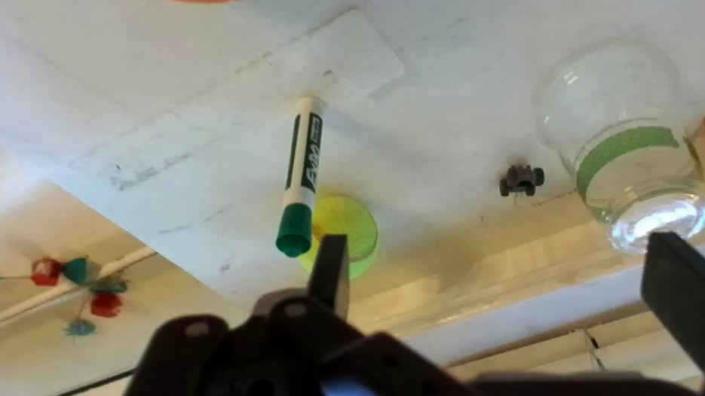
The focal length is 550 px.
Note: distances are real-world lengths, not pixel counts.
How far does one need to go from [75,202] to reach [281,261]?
379 millimetres

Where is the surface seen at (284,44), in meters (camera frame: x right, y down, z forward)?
(-0.040, -0.091, 0.328)

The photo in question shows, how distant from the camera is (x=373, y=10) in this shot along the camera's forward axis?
311 millimetres

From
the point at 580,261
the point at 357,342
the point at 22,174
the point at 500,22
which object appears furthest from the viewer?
the point at 22,174

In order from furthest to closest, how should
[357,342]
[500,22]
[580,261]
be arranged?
1. [580,261]
2. [500,22]
3. [357,342]

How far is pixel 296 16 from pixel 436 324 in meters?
0.25

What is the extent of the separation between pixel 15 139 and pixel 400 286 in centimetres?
32.1

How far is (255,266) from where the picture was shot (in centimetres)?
49.3

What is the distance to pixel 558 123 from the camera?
0.36m

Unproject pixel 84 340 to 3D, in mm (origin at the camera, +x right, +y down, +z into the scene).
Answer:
(-455, 243, 993)

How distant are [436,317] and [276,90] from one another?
21.4 centimetres

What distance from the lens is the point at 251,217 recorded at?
1.447ft

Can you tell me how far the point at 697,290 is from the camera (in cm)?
12.6

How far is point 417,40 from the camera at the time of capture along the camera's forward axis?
324mm

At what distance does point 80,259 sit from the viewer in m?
0.82

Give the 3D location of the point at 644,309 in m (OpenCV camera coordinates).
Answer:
(0.215, 0.083, 0.396)

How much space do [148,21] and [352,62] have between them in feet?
0.38

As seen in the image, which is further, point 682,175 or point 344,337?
point 682,175

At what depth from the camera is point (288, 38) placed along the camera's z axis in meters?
0.33

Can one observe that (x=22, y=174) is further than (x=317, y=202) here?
Yes

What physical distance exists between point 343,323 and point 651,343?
354 mm

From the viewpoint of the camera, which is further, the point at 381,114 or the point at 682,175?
the point at 381,114

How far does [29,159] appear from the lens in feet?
1.31
